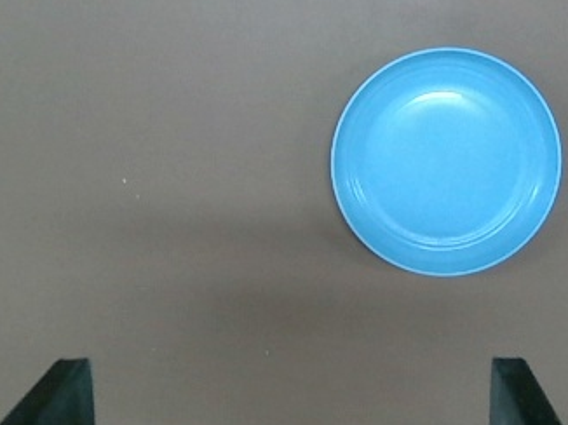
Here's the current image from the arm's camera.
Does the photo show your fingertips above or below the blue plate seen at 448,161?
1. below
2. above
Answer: 1
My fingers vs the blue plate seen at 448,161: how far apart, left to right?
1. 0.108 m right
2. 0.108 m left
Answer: 1
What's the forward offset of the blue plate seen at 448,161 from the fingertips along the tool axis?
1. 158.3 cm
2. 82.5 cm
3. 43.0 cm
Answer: 3
